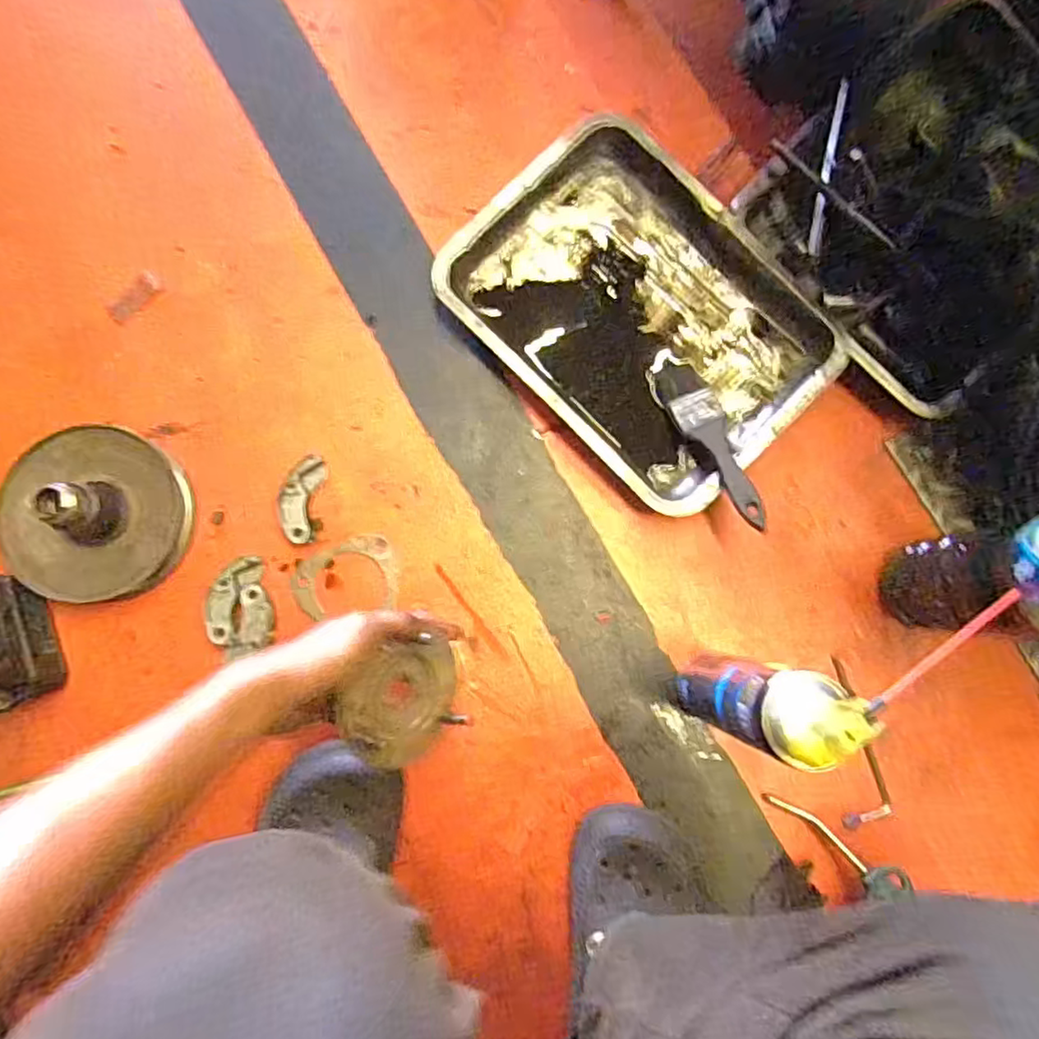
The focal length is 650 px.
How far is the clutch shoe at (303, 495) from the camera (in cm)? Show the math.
Edge pixels: (308, 457), (293, 546)
Real span across the line of sight ≈ 8.6 cm
Apparent span = √((308 - 293)² + (546 - 457)²) = 90 px
Distance from the camera = focal length · real span / apparent span = 650 · 8.6 / 90 = 62.1 cm
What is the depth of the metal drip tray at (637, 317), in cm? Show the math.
Edge pixels: (509, 183), (771, 445)
Real span across the line of sight ≈ 36.1 cm
Apparent span = √((771 - 509)² + (445 - 183)²) = 371 px
Distance from the camera = focal length · real span / apparent span = 650 · 36.1 / 371 = 63.2 cm
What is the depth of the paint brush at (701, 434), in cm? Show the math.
Edge pixels: (655, 358), (766, 522)
Real span across the line of sight ≈ 18.5 cm
Apparent span = √((766 - 655)² + (522 - 358)²) = 198 px
Distance from the camera = focal length · real span / apparent span = 650 · 18.5 / 198 = 60.7 cm
